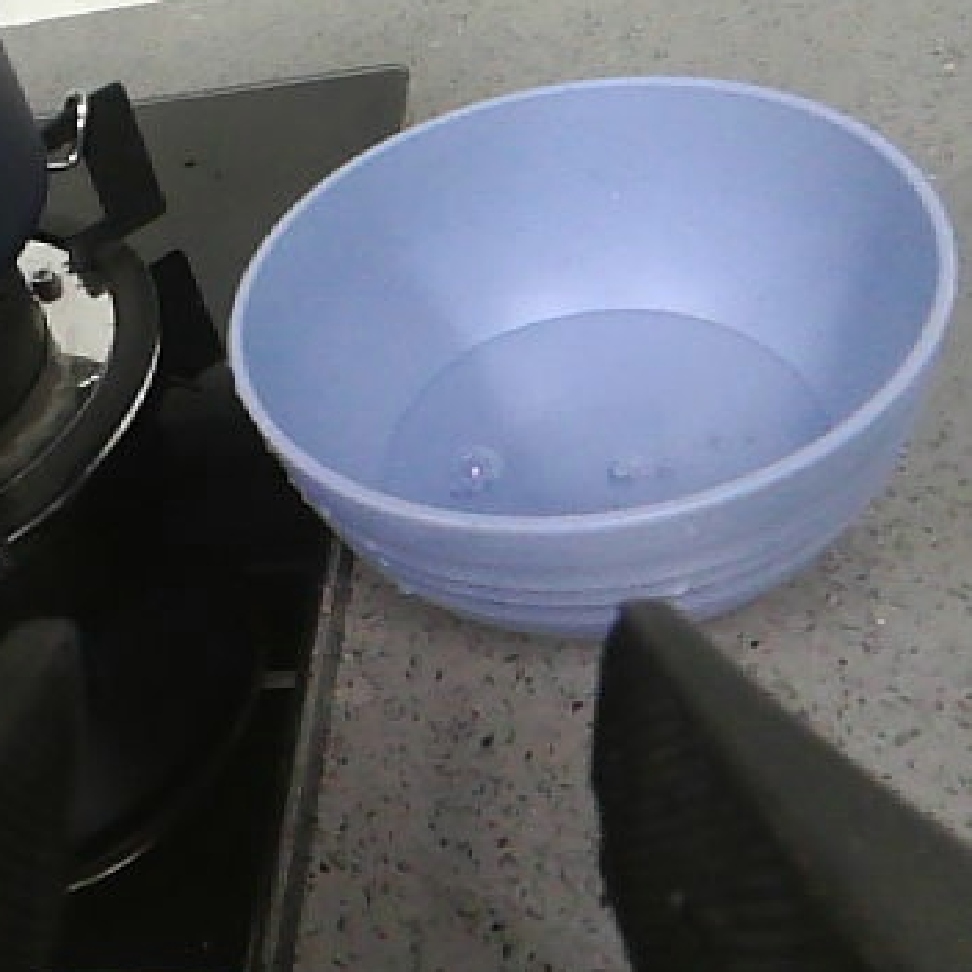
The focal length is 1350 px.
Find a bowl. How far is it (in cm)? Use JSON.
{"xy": [589, 352], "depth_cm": 35.2}
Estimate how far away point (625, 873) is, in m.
0.11
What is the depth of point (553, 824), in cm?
27.0
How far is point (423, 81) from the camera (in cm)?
50.7
